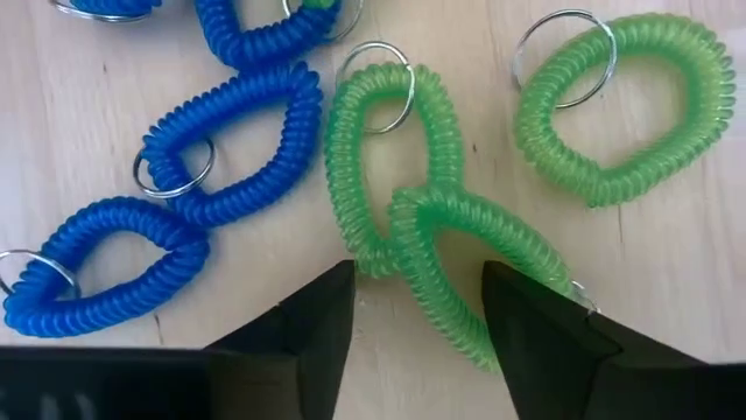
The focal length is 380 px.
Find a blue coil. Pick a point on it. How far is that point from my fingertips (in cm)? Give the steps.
Where the fingertips would meet: at (411, 280), depth ≈ 11.0 cm
Blue coil: at (273, 44), depth ≈ 10.6 cm
Forward = object depth - fingertip depth = 10.6 - 11.0 = -0.4 cm
Right of the fingertips ≈ -3.9 cm
Down from the fingertips ≈ -6.7 cm
Total distance = √(forward² + right² + down²) = √((-0.4)² + (-3.9)² + (-6.7)²) = 7.8 cm
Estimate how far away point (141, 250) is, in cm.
11.6
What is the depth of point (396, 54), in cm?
11.0
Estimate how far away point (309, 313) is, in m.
0.070
